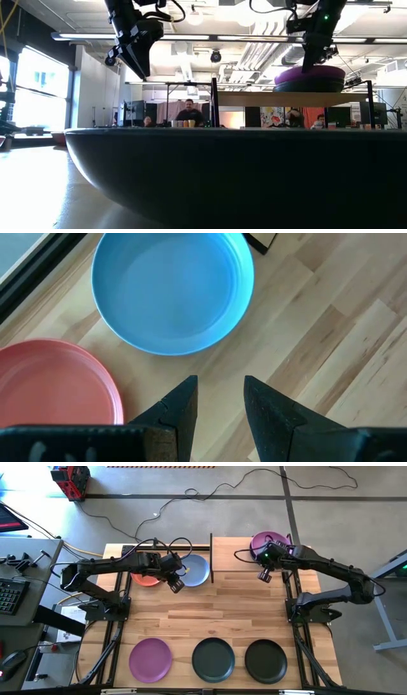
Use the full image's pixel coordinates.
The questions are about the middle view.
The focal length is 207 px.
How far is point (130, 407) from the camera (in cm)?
26.9
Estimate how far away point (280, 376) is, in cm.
27.4
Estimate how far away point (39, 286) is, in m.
0.28
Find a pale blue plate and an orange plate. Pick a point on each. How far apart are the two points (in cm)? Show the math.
Pale blue plate: pixel (171, 290), depth ≈ 27.6 cm
Orange plate: pixel (57, 386), depth ≈ 26.6 cm
Gap across the image ≈ 19.5 cm
Depth gap = 27.6 − 26.6 = 1.0 cm
Straight-line distance = √(gap across the image² + depth gap²) = √(19.5² + 1.0²) = 19.5 cm
